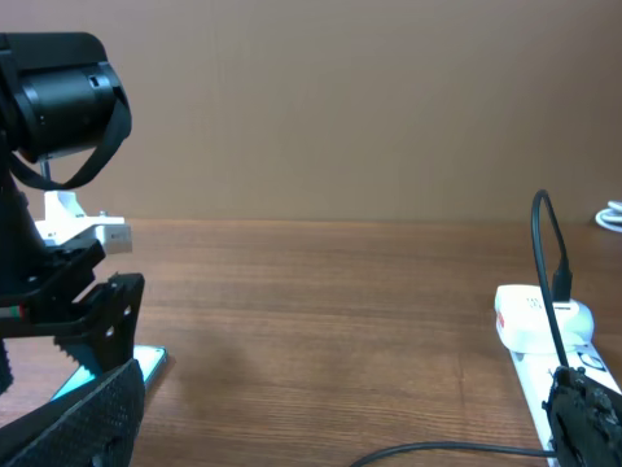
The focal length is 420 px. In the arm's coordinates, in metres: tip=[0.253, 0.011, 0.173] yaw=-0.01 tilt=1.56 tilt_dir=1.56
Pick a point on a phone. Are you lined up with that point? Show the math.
Phone: pixel (150, 356)
Going straight down, the gripper lands: below the picture
Gap right in the picture ≈ -0.176 m
Gap up in the picture ≈ 0.213 m
Picture right, in the arm's axes = (cos(yaw), sin(yaw)) = (cos(-0.01), sin(-0.01)) = (1.000, -0.010)
Picture up, in the arm's axes = (-sin(yaw), cos(yaw)) = (0.010, 1.000)
Move = gap right × picture right + gap up × picture up = -0.176 × (1.000, -0.010) + 0.213 × (0.010, 1.000) = (-0.174, 0.215) m
Goal = tip + move = (0.253, 0.011) + (-0.174, 0.215) = (0.079, 0.226) m
Length of the move = √((-0.174)² + 0.215²) = 0.277 m
Lined up (within 0.02 m)? 0.277 ≥ 0.02, so no
